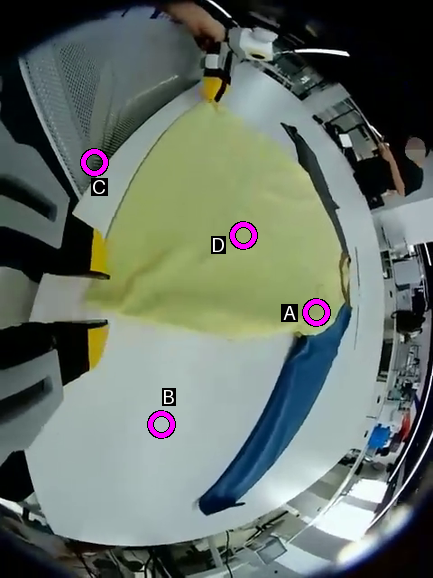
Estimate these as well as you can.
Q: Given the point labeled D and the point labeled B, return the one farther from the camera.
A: the point labeled D
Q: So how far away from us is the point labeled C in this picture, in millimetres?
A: around 127 millimetres
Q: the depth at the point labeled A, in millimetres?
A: around 233 millimetres
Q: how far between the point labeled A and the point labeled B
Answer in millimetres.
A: around 238 millimetres
